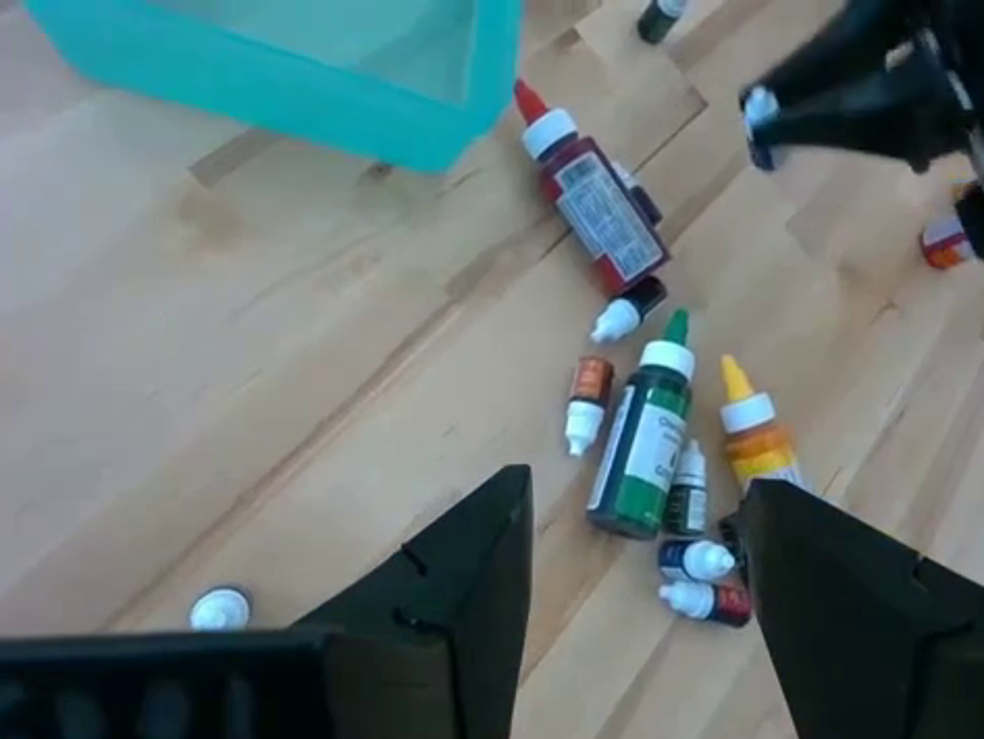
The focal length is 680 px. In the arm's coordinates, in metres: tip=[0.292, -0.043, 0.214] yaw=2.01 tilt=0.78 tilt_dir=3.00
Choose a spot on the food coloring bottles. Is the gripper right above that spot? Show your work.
Food coloring bottles: pixel (641, 446)
Where the gripper would land: (373, 546)
Error right in the picture ≈ 0.111 m
Error up in the picture ≈ 0.045 m
Picture right, in the arm's axes = (cos(yaw), sin(yaw)) = (cos(2.01), sin(2.01)) = (-0.425, 0.905)
Picture up, in the arm's axes = (-sin(yaw), cos(yaw)) = (-0.905, -0.425)
Move = error right × picture right + error up × picture up = 0.111 × (-0.425, 0.905) + 0.045 × (-0.905, -0.425) = (-0.088, 0.081) m
Goal = tip + move = (0.292, -0.043) + (-0.088, 0.081) = (0.204, 0.038) m
Length of the move = √((-0.088)² + 0.081²) = 0.120 m
Lined up (within 0.02 m)? 0.120 ≥ 0.02, so no
